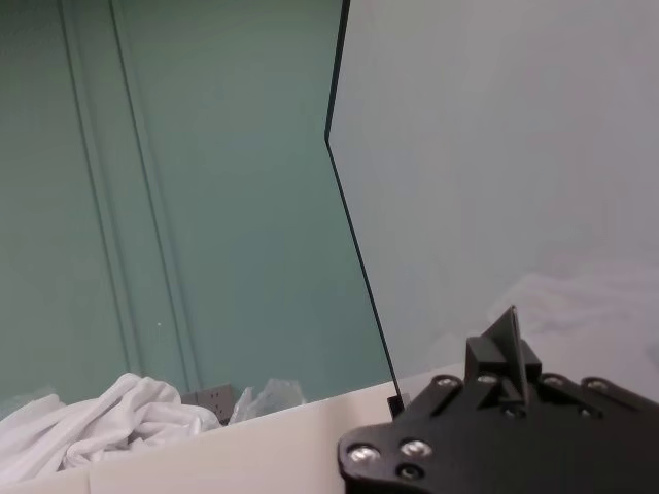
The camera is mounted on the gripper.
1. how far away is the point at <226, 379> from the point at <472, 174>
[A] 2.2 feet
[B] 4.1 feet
[B] 4.1 feet
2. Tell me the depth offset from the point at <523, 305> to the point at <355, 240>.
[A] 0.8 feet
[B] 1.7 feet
[B] 1.7 feet
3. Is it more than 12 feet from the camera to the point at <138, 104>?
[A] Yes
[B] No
[B] No
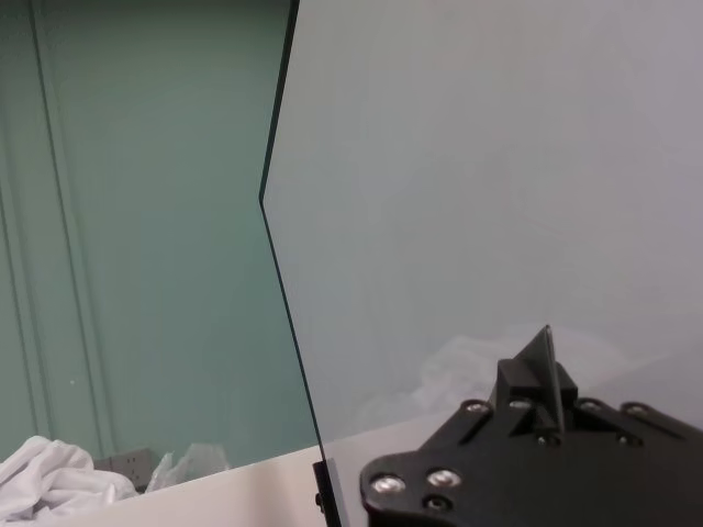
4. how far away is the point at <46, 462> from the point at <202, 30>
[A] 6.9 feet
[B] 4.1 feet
[B] 4.1 feet
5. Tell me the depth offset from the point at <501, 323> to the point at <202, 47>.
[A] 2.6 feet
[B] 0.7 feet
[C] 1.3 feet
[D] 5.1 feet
[D] 5.1 feet
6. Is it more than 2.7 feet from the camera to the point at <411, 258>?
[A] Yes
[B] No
[B] No
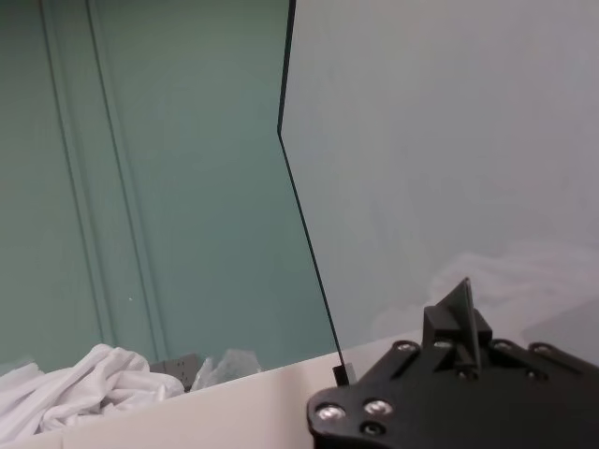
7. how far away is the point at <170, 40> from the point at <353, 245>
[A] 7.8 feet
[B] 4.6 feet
[B] 4.6 feet
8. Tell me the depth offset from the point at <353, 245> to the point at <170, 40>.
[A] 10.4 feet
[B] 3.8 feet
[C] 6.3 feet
[B] 3.8 feet
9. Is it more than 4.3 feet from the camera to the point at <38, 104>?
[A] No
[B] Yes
[B] Yes
